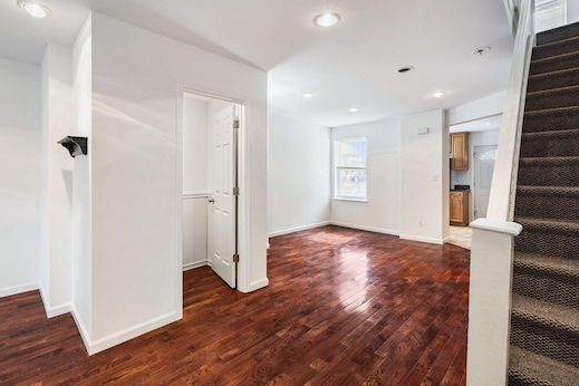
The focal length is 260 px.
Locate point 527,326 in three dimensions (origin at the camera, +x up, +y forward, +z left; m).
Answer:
(-0.65, 1.47, -1.17)

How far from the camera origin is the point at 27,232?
2.70 metres

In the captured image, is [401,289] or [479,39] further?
[401,289]

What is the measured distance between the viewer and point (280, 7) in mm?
1862

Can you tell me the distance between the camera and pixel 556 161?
6.73 ft

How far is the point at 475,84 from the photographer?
3.88 metres

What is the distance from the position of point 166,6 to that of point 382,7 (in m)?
1.60

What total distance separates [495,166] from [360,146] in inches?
207

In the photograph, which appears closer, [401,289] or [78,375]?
[78,375]

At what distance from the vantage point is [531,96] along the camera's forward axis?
244 cm

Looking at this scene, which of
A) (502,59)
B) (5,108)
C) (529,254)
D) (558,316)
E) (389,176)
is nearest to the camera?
(558,316)

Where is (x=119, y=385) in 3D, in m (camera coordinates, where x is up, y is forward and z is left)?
(-1.21, 1.65, 1.08)

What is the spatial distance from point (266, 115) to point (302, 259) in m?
2.36

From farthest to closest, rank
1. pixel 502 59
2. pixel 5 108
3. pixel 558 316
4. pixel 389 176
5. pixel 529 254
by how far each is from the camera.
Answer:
pixel 389 176
pixel 502 59
pixel 5 108
pixel 529 254
pixel 558 316

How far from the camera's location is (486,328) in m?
1.22

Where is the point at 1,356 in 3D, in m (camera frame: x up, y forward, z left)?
(-1.18, 1.80, 2.10)

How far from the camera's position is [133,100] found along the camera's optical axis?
1978 millimetres

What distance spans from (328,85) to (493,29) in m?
1.79

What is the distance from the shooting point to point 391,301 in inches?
116

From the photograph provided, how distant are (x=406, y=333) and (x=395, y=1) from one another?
8.61 ft

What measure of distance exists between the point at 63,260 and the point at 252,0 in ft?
9.42

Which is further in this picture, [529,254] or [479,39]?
[479,39]

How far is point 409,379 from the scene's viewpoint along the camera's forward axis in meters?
1.87
